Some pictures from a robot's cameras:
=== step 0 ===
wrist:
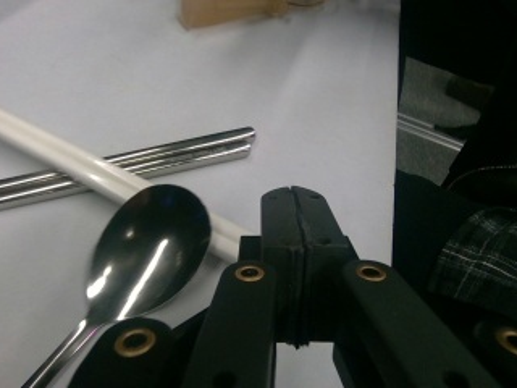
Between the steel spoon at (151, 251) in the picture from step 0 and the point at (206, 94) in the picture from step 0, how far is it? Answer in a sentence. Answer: The steel spoon at (151, 251) in the picture from step 0 lies at a distance from the point at (206, 94) in the picture from step 0 of about 106 mm.
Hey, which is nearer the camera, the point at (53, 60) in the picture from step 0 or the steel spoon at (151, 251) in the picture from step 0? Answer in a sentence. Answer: Between the point at (53, 60) in the picture from step 0 and the steel spoon at (151, 251) in the picture from step 0, the one more in the foreground is the steel spoon at (151, 251) in the picture from step 0.
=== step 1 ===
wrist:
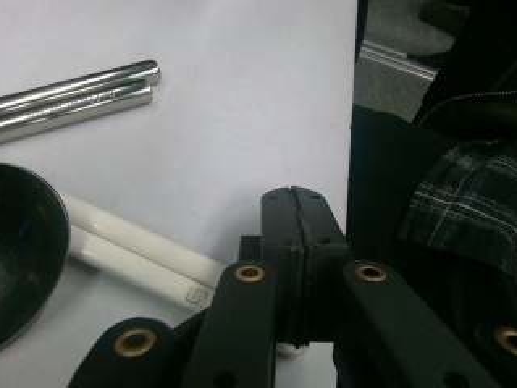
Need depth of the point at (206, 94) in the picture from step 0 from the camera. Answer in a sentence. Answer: The point at (206, 94) in the picture from step 0 sits 195 mm from the camera.
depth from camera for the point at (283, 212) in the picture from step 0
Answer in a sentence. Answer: From the lens, the point at (283, 212) in the picture from step 0 is about 91 mm away.
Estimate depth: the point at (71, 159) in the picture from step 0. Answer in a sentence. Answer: The image puts the point at (71, 159) in the picture from step 0 at a depth of 145 mm.
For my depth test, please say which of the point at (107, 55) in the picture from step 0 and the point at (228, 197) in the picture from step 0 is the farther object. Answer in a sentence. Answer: When the point at (107, 55) in the picture from step 0 and the point at (228, 197) in the picture from step 0 are compared by camera distance, the farther is the point at (107, 55) in the picture from step 0.
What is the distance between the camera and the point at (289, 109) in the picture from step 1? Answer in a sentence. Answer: Relative to the camera, the point at (289, 109) in the picture from step 1 sits at a depth of 142 mm.
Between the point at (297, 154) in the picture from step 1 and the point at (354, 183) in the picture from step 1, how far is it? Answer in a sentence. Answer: The point at (354, 183) in the picture from step 1 and the point at (297, 154) in the picture from step 1 sit about 132 mm from each other.
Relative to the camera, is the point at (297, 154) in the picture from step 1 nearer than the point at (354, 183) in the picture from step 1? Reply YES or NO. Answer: YES
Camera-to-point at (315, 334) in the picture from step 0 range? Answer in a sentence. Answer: The z-distance from the camera to the point at (315, 334) in the picture from step 0 is 77 mm.
